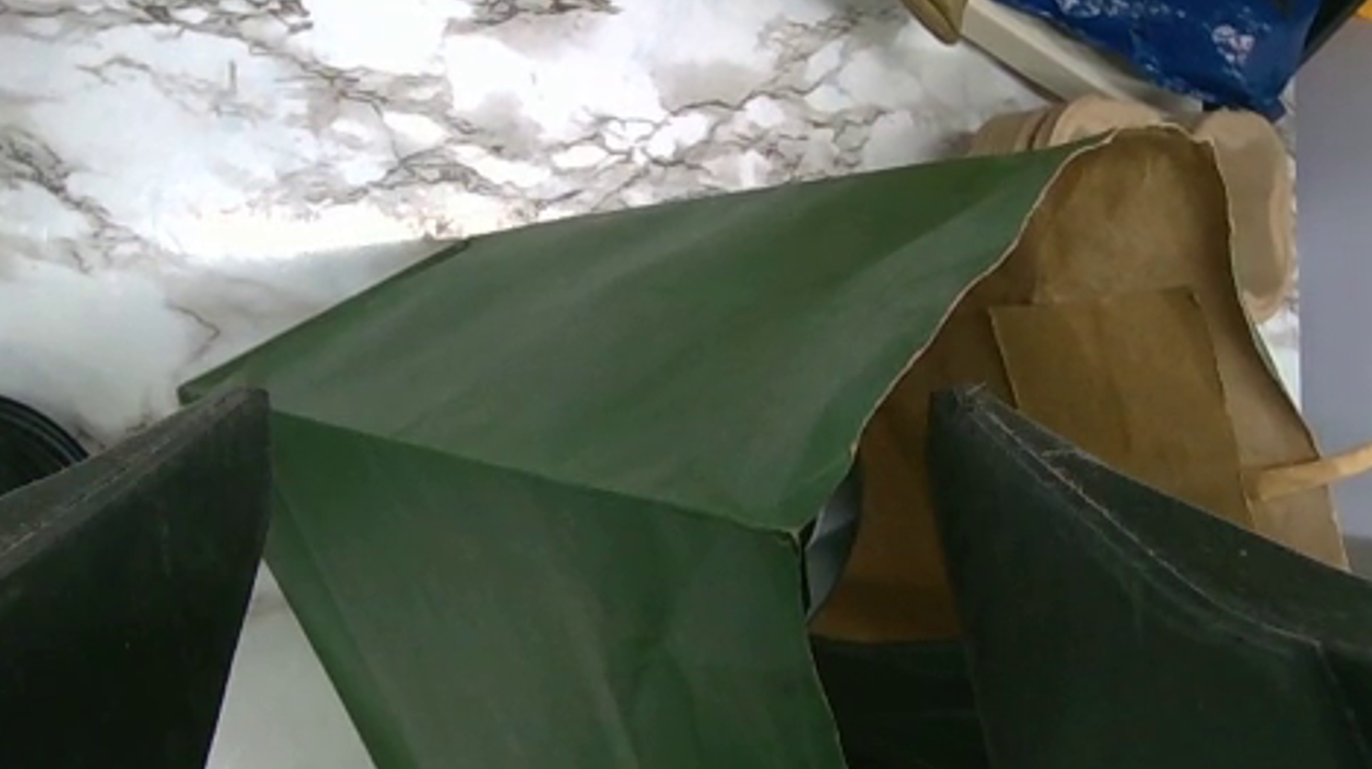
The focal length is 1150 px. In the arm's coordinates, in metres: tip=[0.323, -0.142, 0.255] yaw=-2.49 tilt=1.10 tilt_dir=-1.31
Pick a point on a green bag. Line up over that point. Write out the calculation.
Green bag: pixel (566, 442)
Going straight down, the gripper lands at: (144, 387)
Error right in the picture ≈ 0.010 m
Error up in the picture ≈ -0.005 m
Picture right, in the arm's axes = (cos(yaw), sin(yaw)) = (cos(-2.49), sin(-2.49)) = (-0.795, -0.606)
Picture up, in the arm's axes = (-sin(yaw), cos(yaw)) = (0.606, -0.795)
Move = error right × picture right + error up × picture up = 0.010 × (-0.795, -0.606) + (-0.005) × (0.606, -0.795) = (-0.011, -0.002) m
Target = tip + move = (0.323, -0.142) + (-0.011, -0.002) = (0.312, -0.144) m
Distance to move = √((-0.011)² + (-0.002)²) = 0.011 m
Lined up before the move (within 0.02 m)? 0.011 < 0.02, so yes
